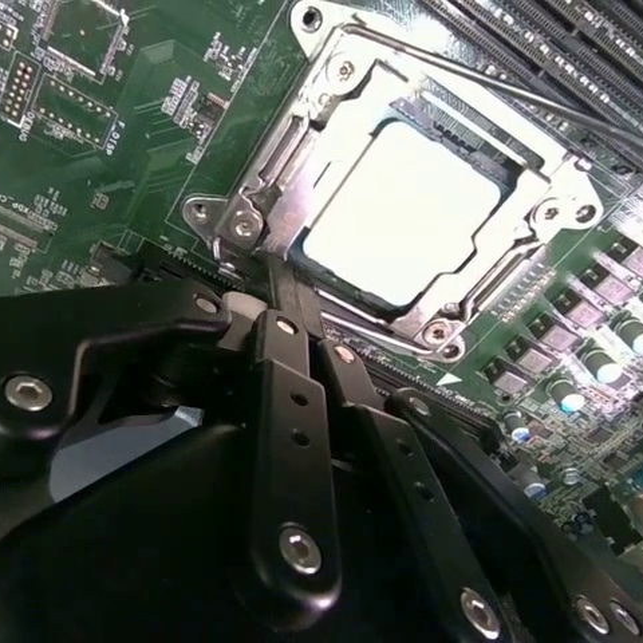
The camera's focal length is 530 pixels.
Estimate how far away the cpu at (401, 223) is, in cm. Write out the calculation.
Physical size ≈ 4.3 cm
Opposite edges: (358, 285), (451, 152)
Size in the image = sqrt((451 - 358)^2 + (285 - 152)^2) = 162 px
Distance from the camera = focal length * physical size / size in the image = 530 * 4.3 / 162 = 14.1 cm
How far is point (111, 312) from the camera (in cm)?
9.4
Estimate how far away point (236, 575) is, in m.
0.06
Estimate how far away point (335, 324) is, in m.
0.17
